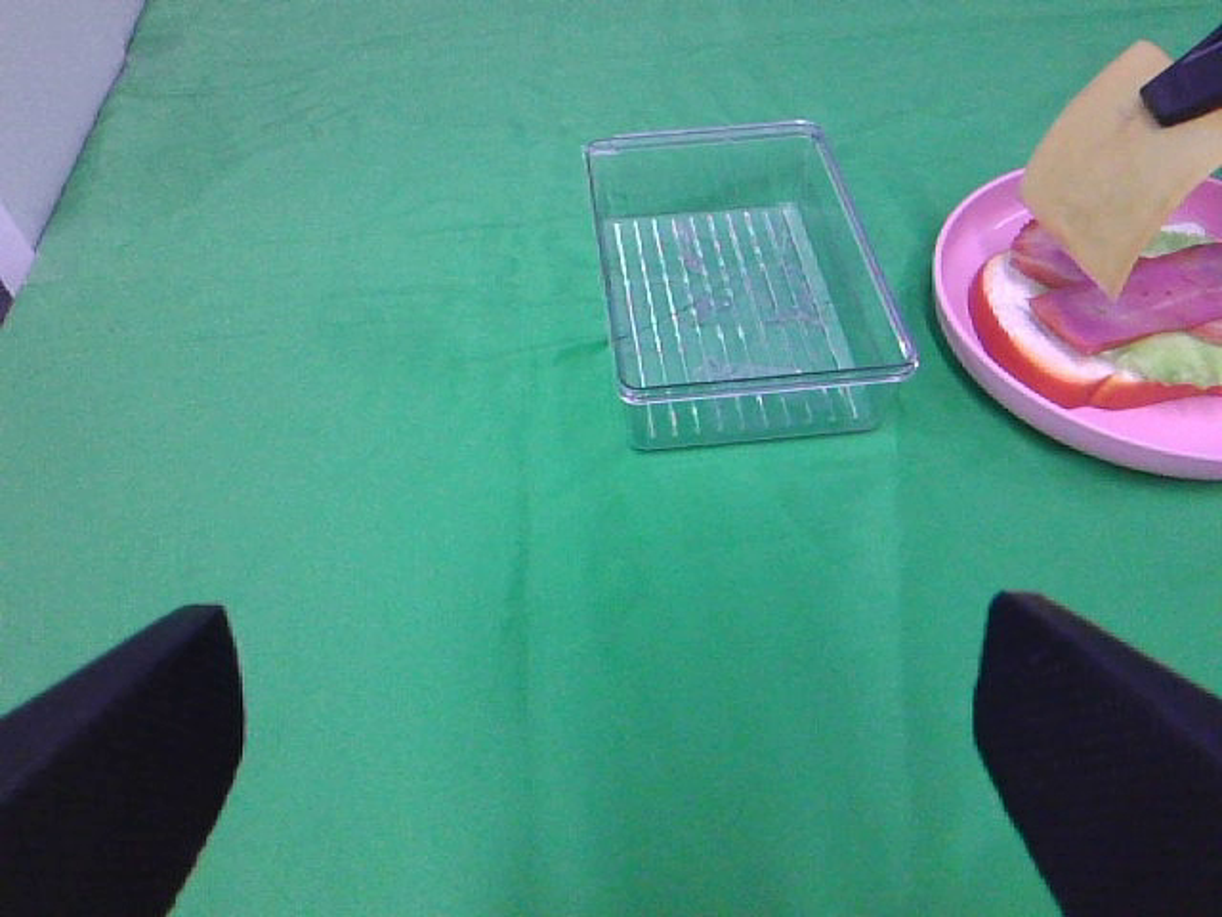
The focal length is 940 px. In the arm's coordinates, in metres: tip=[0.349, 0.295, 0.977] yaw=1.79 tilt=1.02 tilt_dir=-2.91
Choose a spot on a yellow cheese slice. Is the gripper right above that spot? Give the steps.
Yellow cheese slice: pixel (1110, 172)
Spot straight below the gripper: below the image
Error right in the image ≈ 0.206 m
Error up in the image ≈ 0.267 m
Image right, in the arm's axes = (cos(yaw), sin(yaw)) = (cos(1.79), sin(1.79)) = (-0.217, 0.976)
Image up, in the arm's axes = (-sin(yaw), cos(yaw)) = (-0.976, -0.217)
Move = error right × image right + error up × image up = 0.206 × (-0.217, 0.976) + 0.267 × (-0.976, -0.217) = (-0.305, 0.143) m
Goal = tip + move = (0.349, 0.295) + (-0.305, 0.143) = (0.044, 0.438) m
Distance to move = √((-0.305)² + 0.143²) = 0.337 m
Lined up (within 0.02 m)? 0.337 ≥ 0.02, so no
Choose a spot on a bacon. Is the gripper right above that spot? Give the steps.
Bacon: pixel (1173, 291)
Spot straight below the gripper: below the image
Error right in the image ≈ 0.275 m
Error up in the image ≈ 0.280 m
Image right, in the arm's axes = (cos(yaw), sin(yaw)) = (cos(1.79), sin(1.79)) = (-0.217, 0.976)
Image up, in the arm's axes = (-sin(yaw), cos(yaw)) = (-0.976, -0.217)
Move = error right × image right + error up × image up = 0.275 × (-0.217, 0.976) + 0.280 × (-0.976, -0.217) = (-0.333, 0.208) m
Goal = tip + move = (0.349, 0.295) + (-0.333, 0.208) = (0.016, 0.503) m
Distance to move = √((-0.333)² + 0.208²) = 0.393 m
Lined up (within 0.02 m)? 0.393 ≥ 0.02, so no
